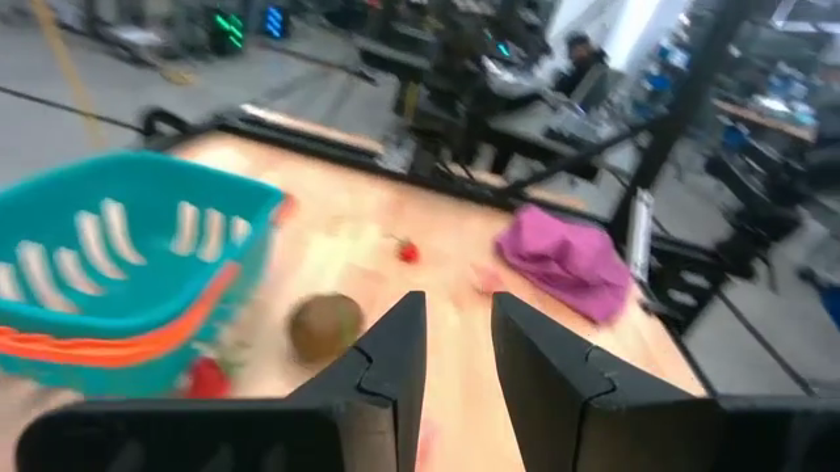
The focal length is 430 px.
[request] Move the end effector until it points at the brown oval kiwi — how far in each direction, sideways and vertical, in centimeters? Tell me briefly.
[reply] Slide 9 cm to the left and 12 cm down.
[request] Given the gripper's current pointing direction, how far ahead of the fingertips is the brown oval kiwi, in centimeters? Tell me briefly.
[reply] 20 cm in the pointing direction.
